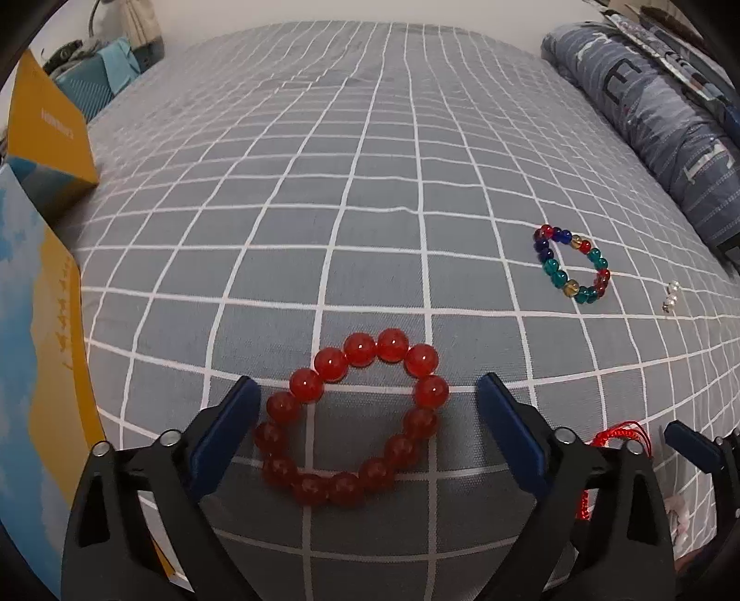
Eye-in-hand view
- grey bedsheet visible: Yes.
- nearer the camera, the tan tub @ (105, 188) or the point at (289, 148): No tan tub visible.
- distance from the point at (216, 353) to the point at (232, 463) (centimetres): 5.0
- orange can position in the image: Can't see any orange can.
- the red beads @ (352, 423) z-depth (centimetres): 10.6
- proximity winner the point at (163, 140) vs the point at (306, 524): point at (306, 524)
